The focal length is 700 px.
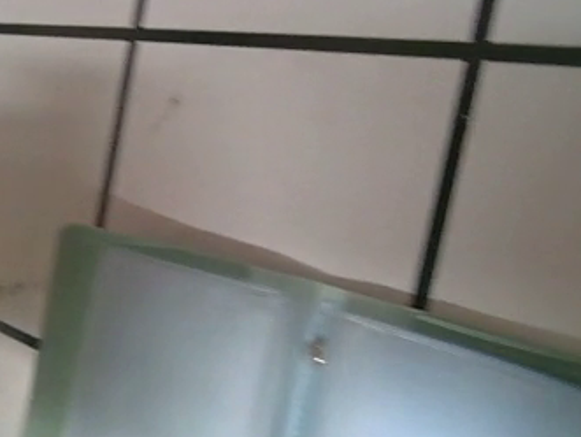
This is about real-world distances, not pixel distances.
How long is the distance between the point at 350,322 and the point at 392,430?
0.025 metres

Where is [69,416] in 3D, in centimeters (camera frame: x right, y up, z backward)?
(-6.8, -6.1, -20.5)

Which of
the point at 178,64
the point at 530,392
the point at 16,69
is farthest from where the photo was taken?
the point at 16,69

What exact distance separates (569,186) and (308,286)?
0.196 ft

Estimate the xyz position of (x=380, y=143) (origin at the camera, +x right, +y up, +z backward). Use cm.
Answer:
(2.0, 1.7, -15.9)

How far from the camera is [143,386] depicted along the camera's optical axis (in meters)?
0.190

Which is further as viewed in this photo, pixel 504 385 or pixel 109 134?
pixel 109 134

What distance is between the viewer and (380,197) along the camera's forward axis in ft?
0.520

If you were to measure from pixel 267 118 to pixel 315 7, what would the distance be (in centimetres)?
2.9

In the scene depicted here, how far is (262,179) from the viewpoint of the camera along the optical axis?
17.5 cm

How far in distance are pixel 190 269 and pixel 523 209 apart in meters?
0.085

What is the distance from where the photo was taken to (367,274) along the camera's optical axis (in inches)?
6.24

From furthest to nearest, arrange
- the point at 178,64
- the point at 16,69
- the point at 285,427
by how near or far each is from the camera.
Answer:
the point at 16,69 → the point at 178,64 → the point at 285,427

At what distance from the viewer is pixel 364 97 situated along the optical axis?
0.532ft

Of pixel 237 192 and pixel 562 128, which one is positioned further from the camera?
pixel 237 192

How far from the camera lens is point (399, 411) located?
150 millimetres

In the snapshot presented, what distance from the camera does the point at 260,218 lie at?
174 mm

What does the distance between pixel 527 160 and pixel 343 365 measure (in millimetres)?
59

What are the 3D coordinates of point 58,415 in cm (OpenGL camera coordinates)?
(-7.2, -6.1, -20.7)

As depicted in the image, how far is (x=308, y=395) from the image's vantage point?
0.535 ft

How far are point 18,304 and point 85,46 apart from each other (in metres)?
0.087

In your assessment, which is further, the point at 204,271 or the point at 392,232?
the point at 204,271

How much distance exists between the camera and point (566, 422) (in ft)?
0.441
